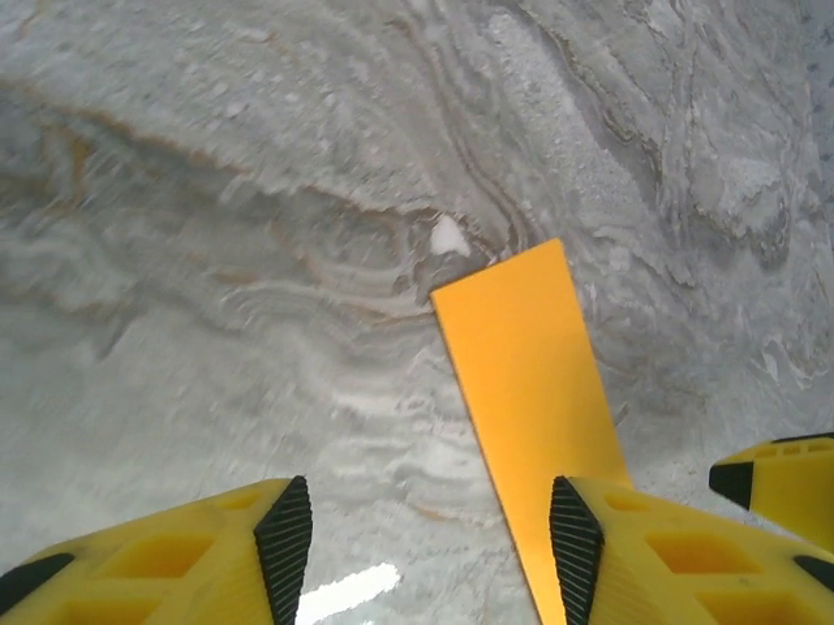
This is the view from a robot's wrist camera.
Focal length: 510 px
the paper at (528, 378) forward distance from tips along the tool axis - 13.7 centimetres
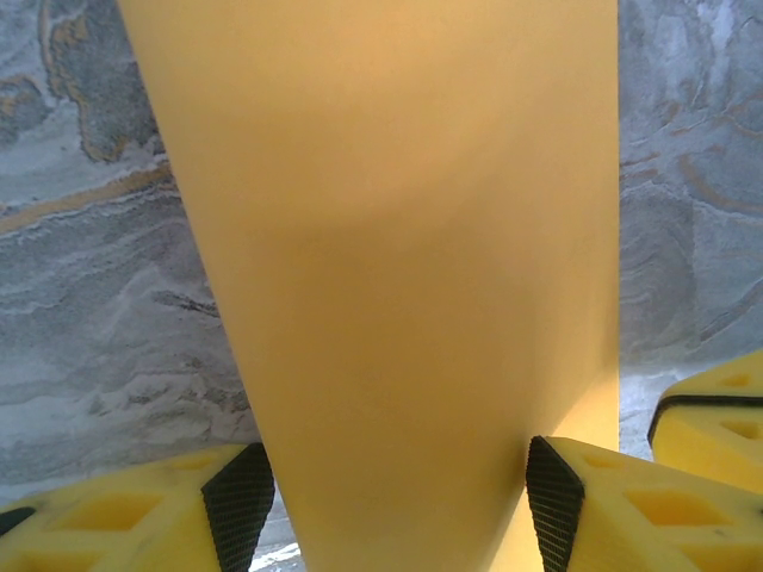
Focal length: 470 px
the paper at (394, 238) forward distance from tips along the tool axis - 0.7 centimetres
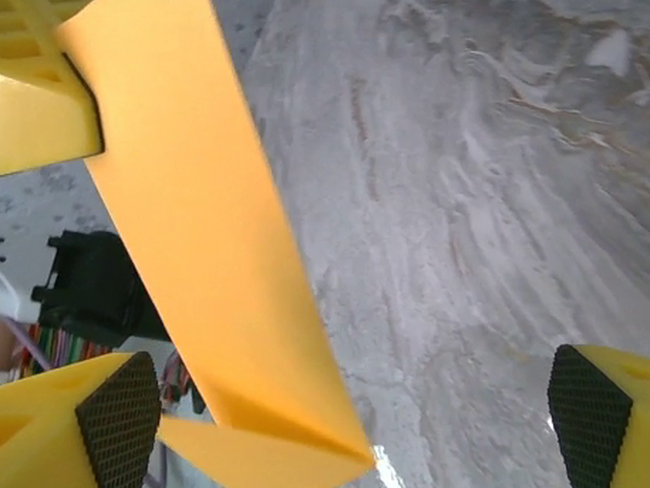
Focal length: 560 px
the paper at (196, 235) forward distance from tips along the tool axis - 3.3 centimetres
